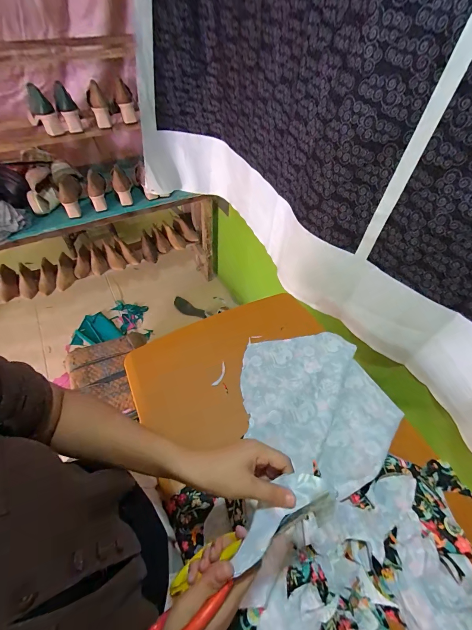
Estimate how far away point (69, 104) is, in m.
0.970
